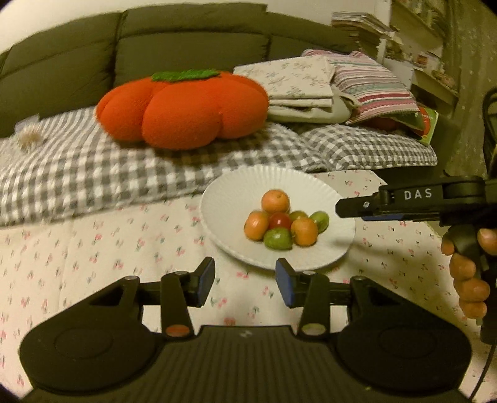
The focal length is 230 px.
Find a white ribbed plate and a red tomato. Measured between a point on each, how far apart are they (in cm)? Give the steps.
White ribbed plate: at (230, 198), depth ~ 33.8 cm
Red tomato: at (280, 221), depth ~ 29.3 cm
Gap in the image plane ~ 7.3 cm
Depth gap = 33.8 - 29.3 = 4.5 cm
Distance = sqrt(gap in the image plane**2 + depth gap**2) = sqrt(7.3**2 + 4.5**2) = 8.6 cm
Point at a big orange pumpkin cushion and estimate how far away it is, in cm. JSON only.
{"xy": [183, 112], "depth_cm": 32.1}
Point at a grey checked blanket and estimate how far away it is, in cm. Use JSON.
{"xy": [93, 174], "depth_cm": 31.4}
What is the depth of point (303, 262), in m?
0.24
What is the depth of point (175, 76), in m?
0.38
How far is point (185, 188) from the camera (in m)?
0.36
